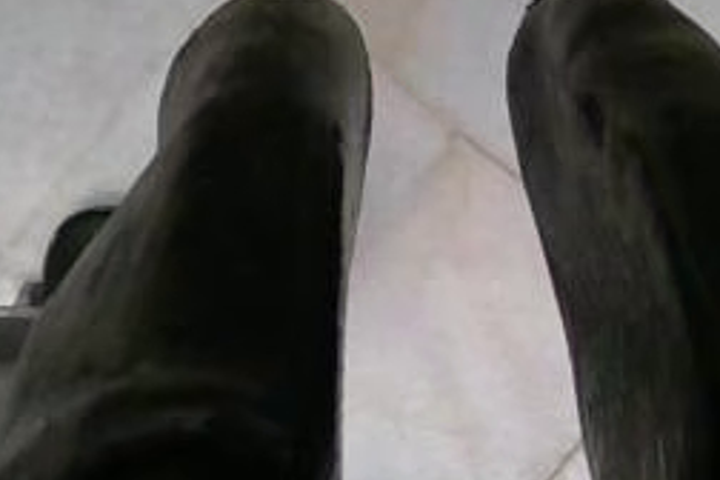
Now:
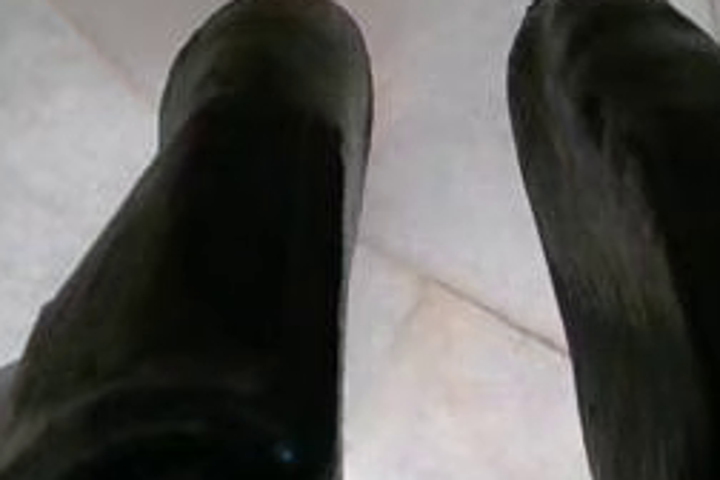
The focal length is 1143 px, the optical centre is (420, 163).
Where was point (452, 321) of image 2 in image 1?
[474, 179]
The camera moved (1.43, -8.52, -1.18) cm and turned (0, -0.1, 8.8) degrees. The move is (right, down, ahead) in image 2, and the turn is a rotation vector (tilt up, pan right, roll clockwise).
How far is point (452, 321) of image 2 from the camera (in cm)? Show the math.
Match in image 1: (474, 179)
Lens distortion: small
Corrected for the turn = (474, 179) rotated by (0, 0.1, -8.8) degrees = (478, 170)
Parallax in y = 170 - 321 = -151 px
Pixels from centre = 170 - 163 = 7 px
Depth = (focal length * move down - pixels from centre * move ahead) / parallax = (1143 * (-8.52) - 7 * (-1.18)) / (-151) = (-9738.36 - (-8.26)) / (-151) = -9730.1 / (-151) = 64.4 cm
